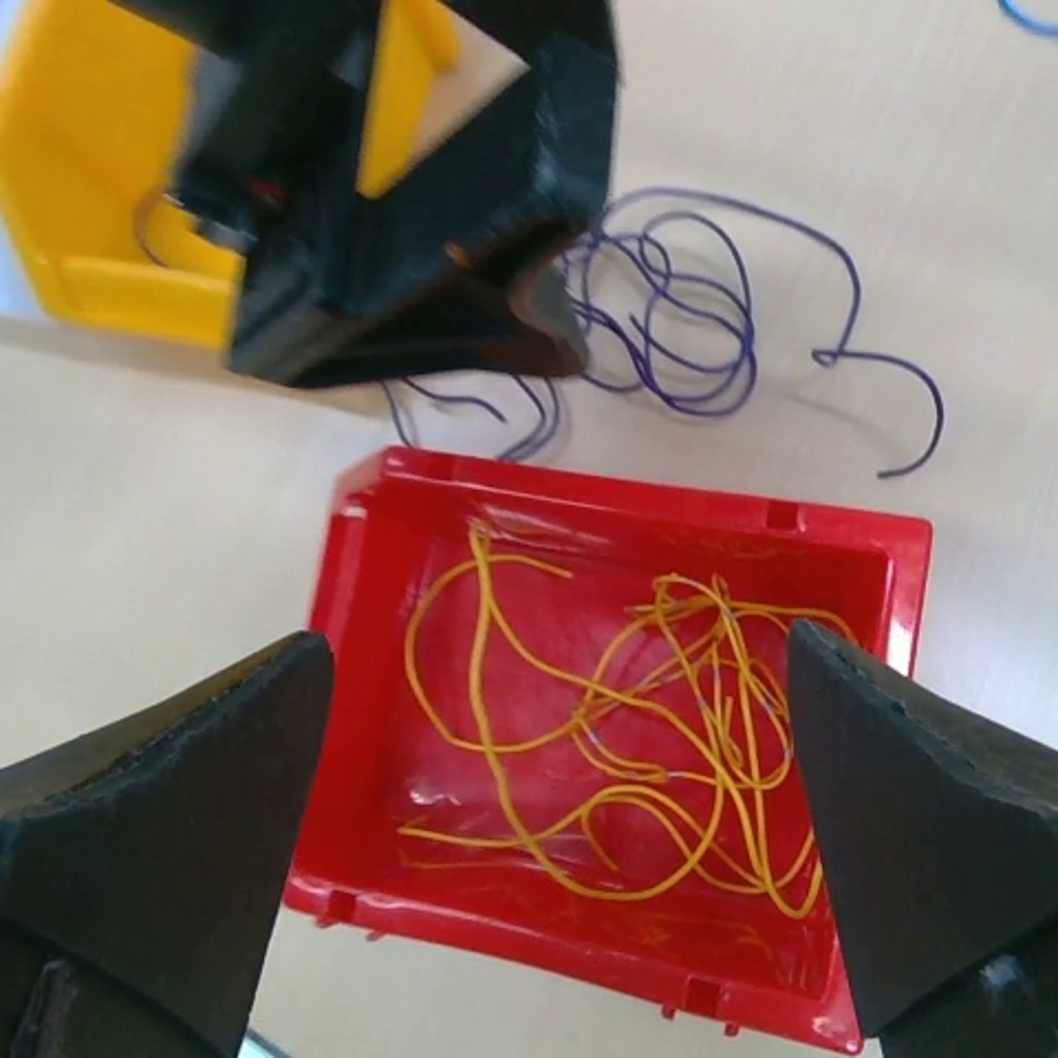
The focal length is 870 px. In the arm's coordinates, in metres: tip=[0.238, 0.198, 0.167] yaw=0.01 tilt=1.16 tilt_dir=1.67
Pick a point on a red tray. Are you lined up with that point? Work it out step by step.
Red tray: pixel (710, 953)
Spot straight below the gripper: (655, 708)
Gap right in the picture ~ 0.017 m
Gap up in the picture ~ -0.063 m
Picture right, in the arm's axes = (cos(yaw), sin(yaw)) = (cos(0.01), sin(0.01)) = (1.000, 0.010)
Picture up, in the arm's axes = (-sin(yaw), cos(yaw)) = (-0.010, 1.000)
Move = gap right * picture right + gap up * picture up = 0.017 * (1.000, 0.010) + (-0.063) * (-0.010, 1.000) = (0.018, -0.063) m
Target = tip + move = (0.238, 0.198) + (0.018, -0.063) = (0.256, 0.135) m
Length of the move = sqrt(0.018**2 + (-0.063)**2) = 0.066 m
Lined up (within 0.02 m)? 0.066 >= 0.02, so no
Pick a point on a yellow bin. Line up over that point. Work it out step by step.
Yellow bin: pixel (84, 111)
Spot straight below the gripper: (655, 708)
Gap right in the picture ~ -0.190 m
Gap up in the picture ~ 0.210 m
Picture right, in the arm's axes = (cos(yaw), sin(yaw)) = (cos(0.01), sin(0.01)) = (1.000, 0.010)
Picture up, in the arm's axes = (-sin(yaw), cos(yaw)) = (-0.010, 1.000)
Move = gap right * picture right + gap up * picture up = -0.190 * (1.000, 0.010) + 0.210 * (-0.010, 1.000) = (-0.192, 0.208) m
Target = tip + move = (0.238, 0.198) + (-0.192, 0.208) = (0.046, 0.406) m
Length of the move = sqrt((-0.192)**2 + 0.208**2) = 0.283 m
Lined up before the move (within 0.02 m)? 0.283 >= 0.02, so no
